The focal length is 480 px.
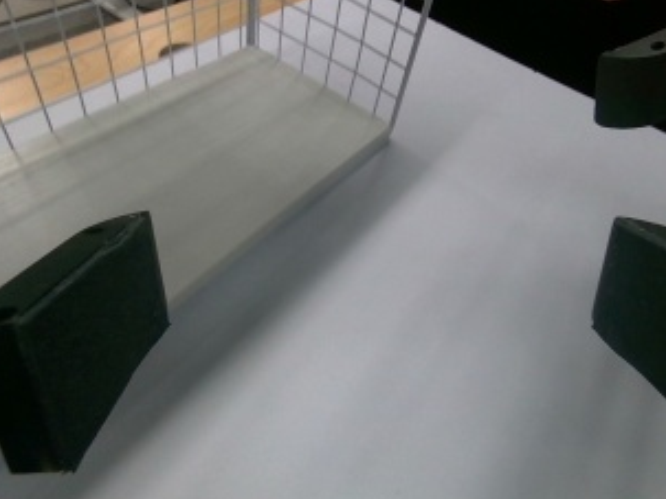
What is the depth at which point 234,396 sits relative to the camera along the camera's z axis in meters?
0.238

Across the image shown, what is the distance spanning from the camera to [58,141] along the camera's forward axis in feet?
1.013

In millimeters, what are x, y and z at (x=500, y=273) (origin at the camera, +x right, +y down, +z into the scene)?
(112, 16, 316)

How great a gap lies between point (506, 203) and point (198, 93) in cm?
24.9

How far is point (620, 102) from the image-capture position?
0.120m

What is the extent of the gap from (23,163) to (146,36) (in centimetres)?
22.0

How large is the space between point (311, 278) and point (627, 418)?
197 millimetres

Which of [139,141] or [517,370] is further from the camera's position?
[139,141]

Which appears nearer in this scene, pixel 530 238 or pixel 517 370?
pixel 517 370

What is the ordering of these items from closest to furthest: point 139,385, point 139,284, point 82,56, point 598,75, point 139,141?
point 139,284
point 598,75
point 139,385
point 139,141
point 82,56

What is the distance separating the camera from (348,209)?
0.332 metres

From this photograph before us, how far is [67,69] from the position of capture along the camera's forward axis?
0.403 metres

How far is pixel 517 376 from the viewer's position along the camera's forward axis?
0.269 metres

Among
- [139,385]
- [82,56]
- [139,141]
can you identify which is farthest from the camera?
[82,56]

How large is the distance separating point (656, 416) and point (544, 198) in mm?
172

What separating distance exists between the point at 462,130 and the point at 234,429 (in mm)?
308

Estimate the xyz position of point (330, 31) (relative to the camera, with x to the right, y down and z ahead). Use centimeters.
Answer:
(-0.2, -21.6, 47.0)

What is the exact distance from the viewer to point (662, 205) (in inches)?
15.16

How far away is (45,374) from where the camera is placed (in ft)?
0.203

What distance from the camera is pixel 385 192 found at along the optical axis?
349 millimetres

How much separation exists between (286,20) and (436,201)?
260 mm

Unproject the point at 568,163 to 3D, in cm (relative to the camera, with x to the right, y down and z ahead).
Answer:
(20.3, -7.4, 40.3)

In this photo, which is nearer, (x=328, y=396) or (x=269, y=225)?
(x=328, y=396)
